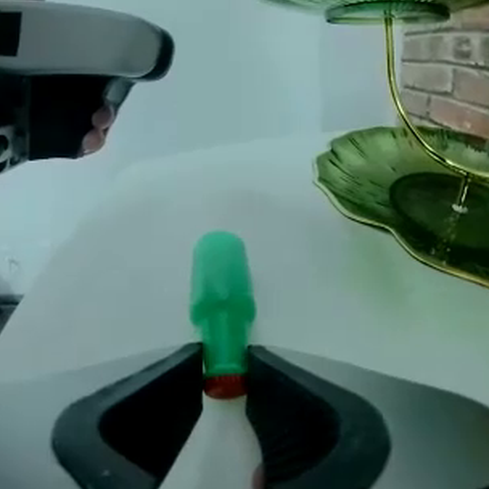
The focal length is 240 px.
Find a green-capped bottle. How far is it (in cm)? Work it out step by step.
Position in the image: (221, 288)
Endpoints: (189, 304), (254, 304)
Apparent size = 254 - 189 = 65 px
Physical size: about 3.4 cm
Depth = focal length * physical size / apparent size = 240 * 3.4 / 65 = 12.6 cm
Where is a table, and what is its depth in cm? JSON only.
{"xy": [118, 238], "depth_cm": 23.8}
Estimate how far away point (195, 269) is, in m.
0.14
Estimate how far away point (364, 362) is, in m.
0.10
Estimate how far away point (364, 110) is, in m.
0.51
